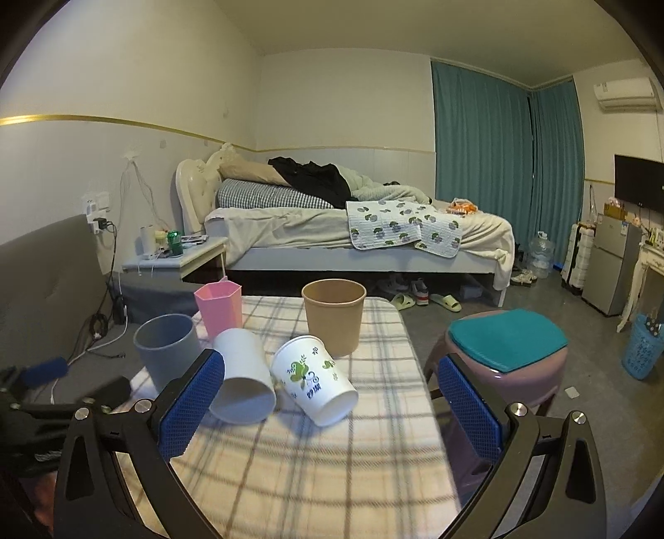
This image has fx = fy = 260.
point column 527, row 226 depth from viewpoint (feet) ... 8.9
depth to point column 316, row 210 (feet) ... 4.7
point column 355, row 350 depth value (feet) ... 1.2
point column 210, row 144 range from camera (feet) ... 5.4
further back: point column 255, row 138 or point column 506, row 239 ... point column 255, row 138
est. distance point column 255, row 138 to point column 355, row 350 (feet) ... 9.6
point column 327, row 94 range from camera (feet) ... 7.7
